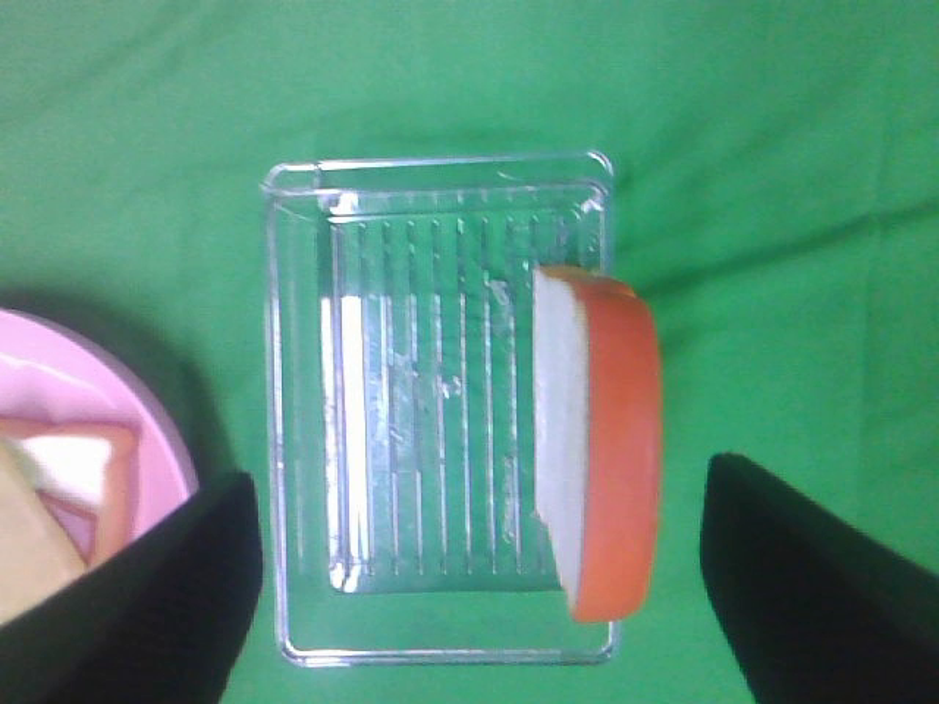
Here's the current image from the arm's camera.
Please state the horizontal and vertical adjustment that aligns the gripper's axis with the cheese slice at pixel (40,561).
6.9in to the left, then 5.1in down
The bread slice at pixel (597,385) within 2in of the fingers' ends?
No
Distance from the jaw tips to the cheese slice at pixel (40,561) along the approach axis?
Roughly 6.1in
